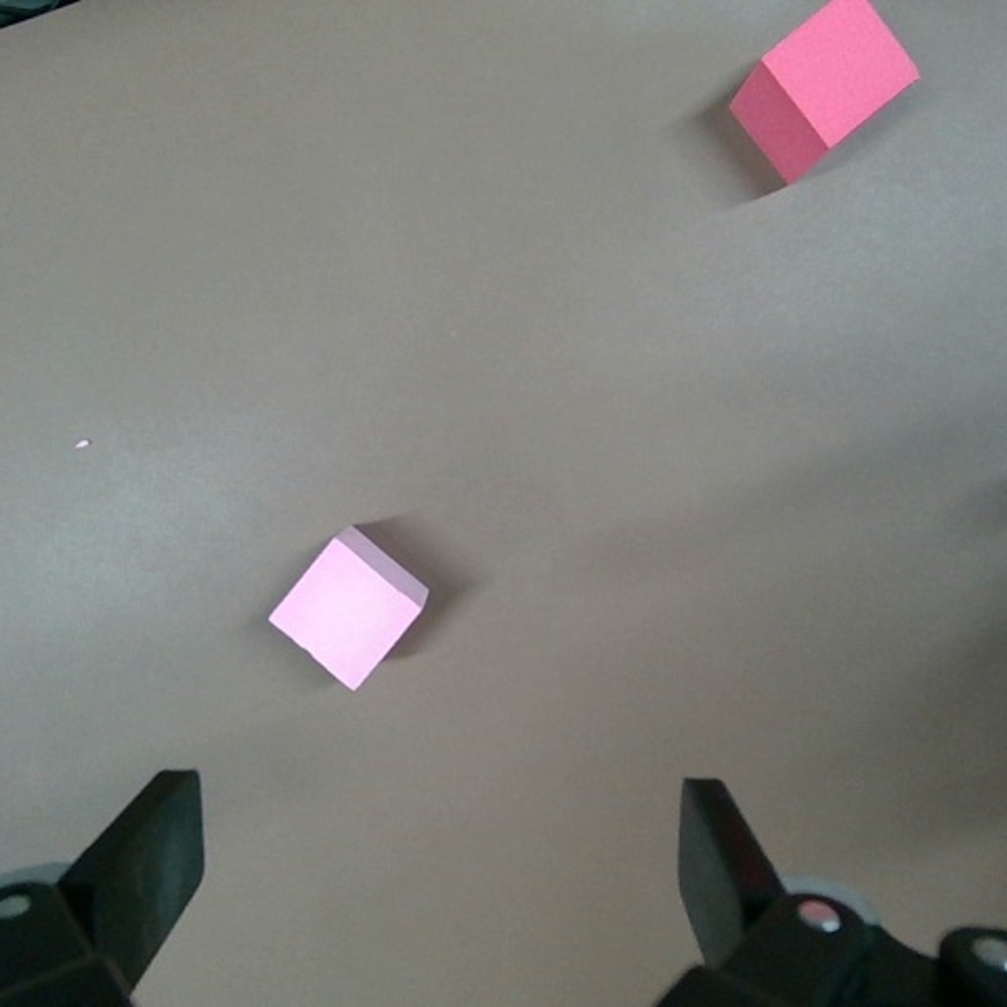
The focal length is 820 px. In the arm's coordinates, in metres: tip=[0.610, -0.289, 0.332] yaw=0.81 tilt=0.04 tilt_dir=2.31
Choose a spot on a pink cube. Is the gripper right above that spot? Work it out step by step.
Pink cube: pixel (815, 89)
Where the gripper would land: (476, 585)
Gap right in the image ≈ 0.183 m
Gap up in the image ≈ 0.266 m
Image right, in the arm's axes = (cos(yaw), sin(yaw)) = (cos(0.81), sin(0.81)) = (0.689, 0.724)
Image up, in the arm's axes = (-sin(yaw), cos(yaw)) = (-0.724, 0.689)
Move = gap right × image right + gap up × image up = 0.183 × (0.689, 0.724) + 0.266 × (-0.724, 0.689) = (-0.066, 0.316) m
Goal = tip + move = (0.610, -0.289) + (-0.066, 0.316) = (0.544, 0.027) m
Length of the move = √((-0.066)² + 0.316²) = 0.323 m
Lined up (within 0.02 m)? 0.323 ≥ 0.02, so no
